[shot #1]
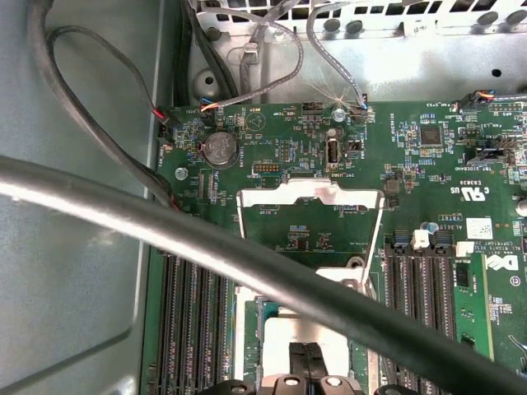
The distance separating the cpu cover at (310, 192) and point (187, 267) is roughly 9.0 centimetres.
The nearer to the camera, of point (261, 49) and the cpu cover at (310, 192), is the cpu cover at (310, 192).
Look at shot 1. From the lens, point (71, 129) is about 12.8 centimetres away.
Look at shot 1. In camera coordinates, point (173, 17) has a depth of 22.7 centimetres.
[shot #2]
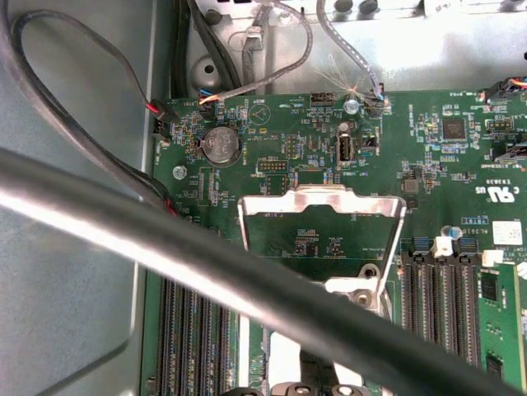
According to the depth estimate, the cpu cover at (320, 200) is 11.7 centimetres from the camera.
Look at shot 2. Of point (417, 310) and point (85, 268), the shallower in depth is point (85, 268).
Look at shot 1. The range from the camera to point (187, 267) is 18.6 centimetres.
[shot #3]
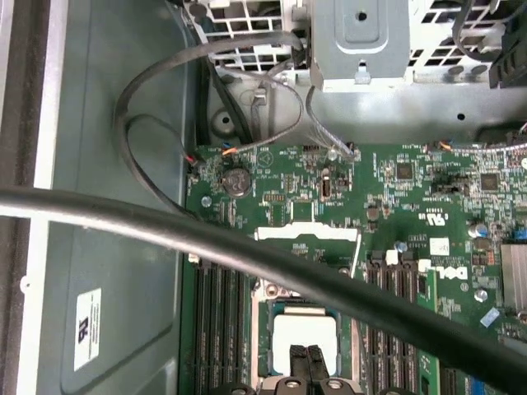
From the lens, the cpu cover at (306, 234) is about 23.4 centimetres away.
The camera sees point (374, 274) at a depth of 22.6 centimetres.
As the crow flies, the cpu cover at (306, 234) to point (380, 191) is 6.2 centimetres.
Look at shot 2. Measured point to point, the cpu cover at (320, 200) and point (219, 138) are 8.1 centimetres apart.
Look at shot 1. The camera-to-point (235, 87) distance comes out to 22.0 centimetres.
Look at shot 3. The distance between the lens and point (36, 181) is 10.3 centimetres.
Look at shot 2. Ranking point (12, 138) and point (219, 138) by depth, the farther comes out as point (219, 138).
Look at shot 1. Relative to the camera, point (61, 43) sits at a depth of 12.1 centimetres.
